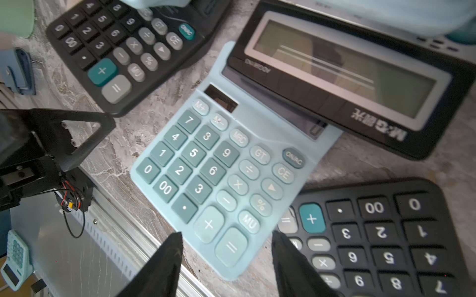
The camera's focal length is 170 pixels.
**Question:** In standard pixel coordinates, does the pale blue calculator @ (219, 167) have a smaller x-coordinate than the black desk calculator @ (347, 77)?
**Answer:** yes

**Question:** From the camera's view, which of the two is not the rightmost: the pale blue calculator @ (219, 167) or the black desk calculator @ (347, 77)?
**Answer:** the pale blue calculator

